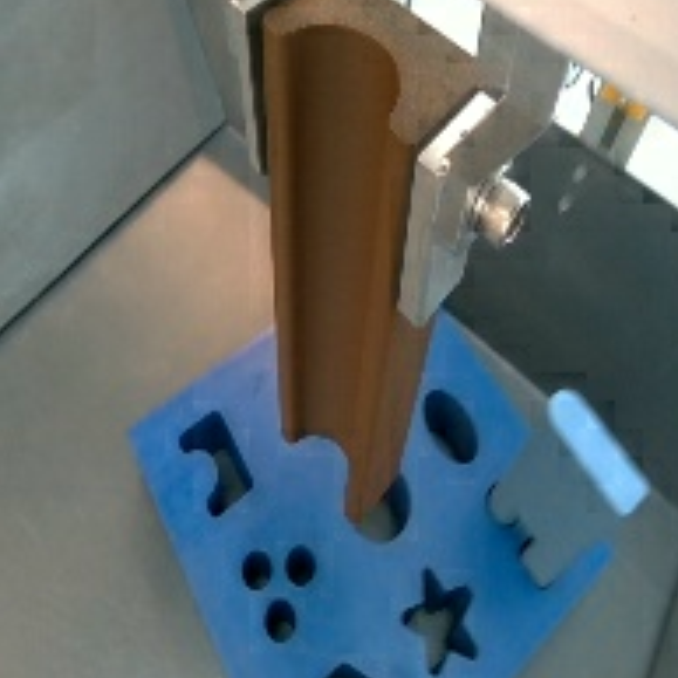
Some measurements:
From the camera's point of view, is point (535, 525) more than 200 mm away?
Yes.

Are the camera and point (658, 553) separated by more than 700 mm?
No.

How far is point (33, 398) located from point (577, 514)? Reply in plain English.
Roughly 385 mm in a straight line.

Of the two, point (437, 539) and point (370, 339), which one is farther back? Reply in plain English.
Point (437, 539), it's more distant.

Based on this photo, what's the distance between point (89, 584) and point (370, 339)? Reply in plain English.
I'd say 310 mm.

Which is the more distant of point (577, 514) and point (33, 398)? Reply in plain English.
Point (33, 398) is further.

Compute the depth of point (89, 584) in camera coordinates. Reply in plain English.
I'd estimate 369 mm.

